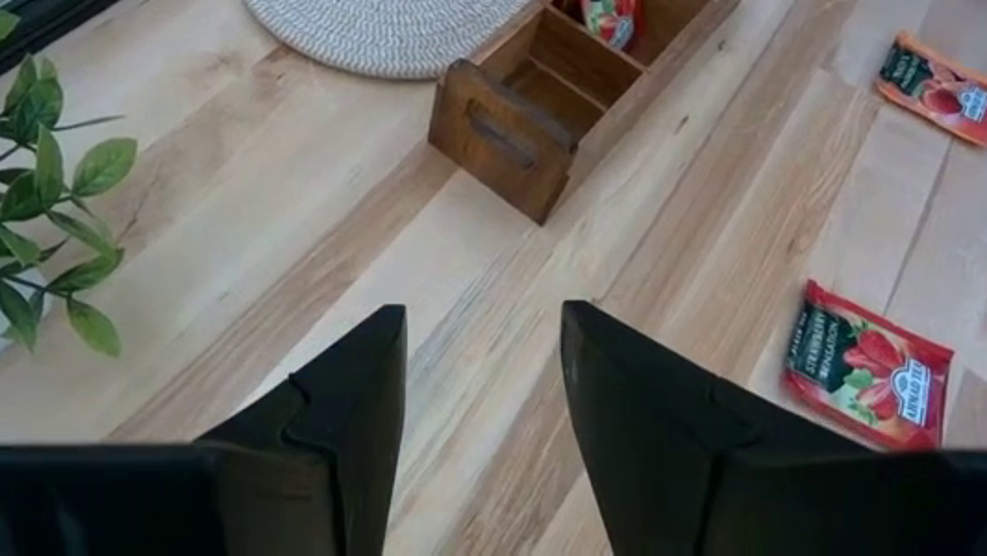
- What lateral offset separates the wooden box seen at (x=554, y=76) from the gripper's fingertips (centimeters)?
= 5.9 to the right
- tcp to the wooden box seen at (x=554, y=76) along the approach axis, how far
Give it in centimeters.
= 25.7
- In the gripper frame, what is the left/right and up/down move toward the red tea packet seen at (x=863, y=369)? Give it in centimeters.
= 19.8 to the right, 10.7 down
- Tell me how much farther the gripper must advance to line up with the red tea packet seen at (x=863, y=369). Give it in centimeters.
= 15.1
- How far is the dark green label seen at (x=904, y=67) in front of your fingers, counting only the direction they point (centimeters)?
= 30.6
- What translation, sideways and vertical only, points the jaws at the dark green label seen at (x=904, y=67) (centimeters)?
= 29.8 to the right, 2.1 up
